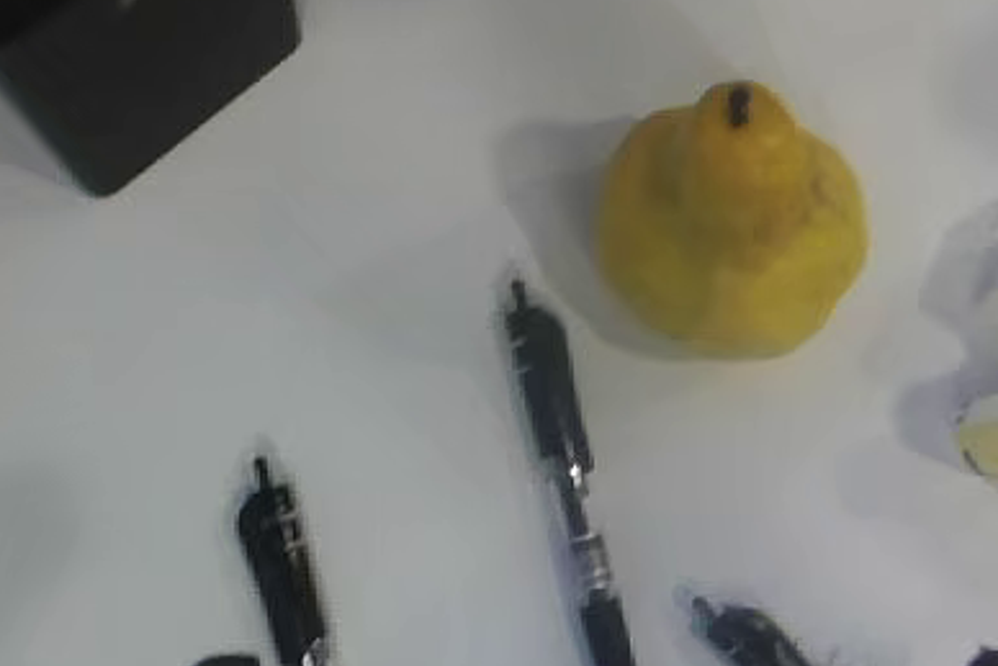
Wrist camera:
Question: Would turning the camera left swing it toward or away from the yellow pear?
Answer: away from

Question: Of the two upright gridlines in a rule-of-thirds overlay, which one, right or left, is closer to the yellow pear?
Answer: right

